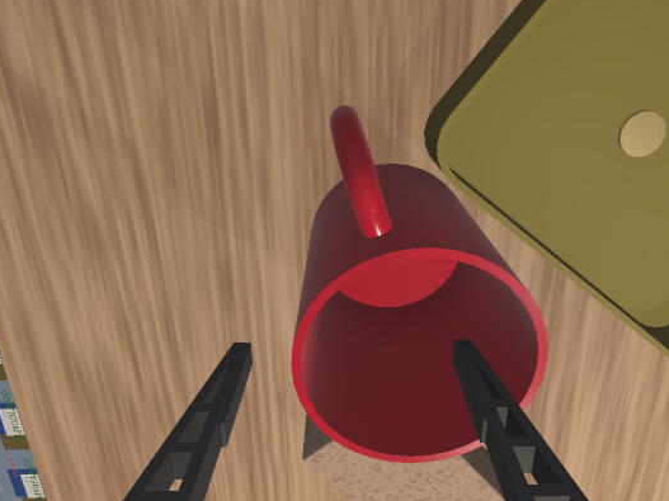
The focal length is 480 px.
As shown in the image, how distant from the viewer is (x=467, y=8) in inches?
7.78

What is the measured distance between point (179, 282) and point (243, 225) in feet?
0.154

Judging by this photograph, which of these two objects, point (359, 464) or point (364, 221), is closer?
point (364, 221)

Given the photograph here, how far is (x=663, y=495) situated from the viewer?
0.310 meters

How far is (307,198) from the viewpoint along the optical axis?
233 mm

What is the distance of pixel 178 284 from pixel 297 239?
0.067 m

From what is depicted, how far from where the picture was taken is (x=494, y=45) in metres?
0.190

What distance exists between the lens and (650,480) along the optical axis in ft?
1.001

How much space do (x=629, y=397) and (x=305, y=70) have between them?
0.854ft

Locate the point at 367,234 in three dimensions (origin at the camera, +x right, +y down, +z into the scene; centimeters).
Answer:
(1.0, -0.5, 14.6)

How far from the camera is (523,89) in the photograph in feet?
0.681

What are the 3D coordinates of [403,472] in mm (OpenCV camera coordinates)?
(36, 116, 256)

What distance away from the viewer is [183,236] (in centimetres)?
24.1

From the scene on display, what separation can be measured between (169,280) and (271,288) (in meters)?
0.052

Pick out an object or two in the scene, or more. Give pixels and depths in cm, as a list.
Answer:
- mug (404,311): 24.6 cm
- coin (641,133): 21.2 cm
- tray (573,104): 21.0 cm
- box (414,488): 26.0 cm

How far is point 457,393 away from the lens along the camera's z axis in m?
0.181

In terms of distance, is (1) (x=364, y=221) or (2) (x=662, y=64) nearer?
(1) (x=364, y=221)
